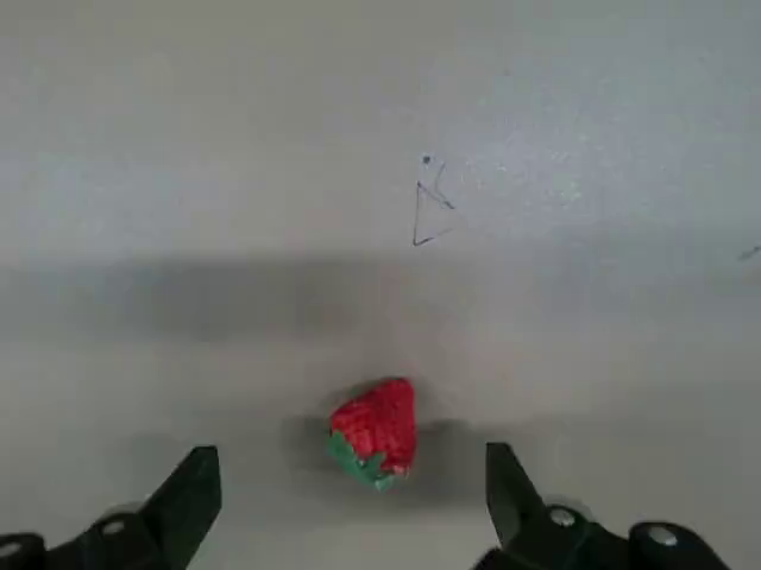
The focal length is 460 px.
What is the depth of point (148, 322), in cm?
17.2
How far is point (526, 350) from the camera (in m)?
0.17
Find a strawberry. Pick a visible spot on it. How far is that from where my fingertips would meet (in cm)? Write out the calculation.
Where the fingertips would meet: pixel (356, 448), depth ≈ 15.6 cm
Strawberry: pixel (375, 434), depth ≈ 15.2 cm
Forward = object depth - fingertip depth = 15.2 - 15.6 = -0.4 cm
Right of the fingertips ≈ 0.6 cm
Down from the fingertips ≈ -0.6 cm
Distance = √(forward² + right² + down²) = √((-0.4)² + 0.6² + (-0.6)²) = 0.9 cm
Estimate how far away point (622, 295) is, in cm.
16.5
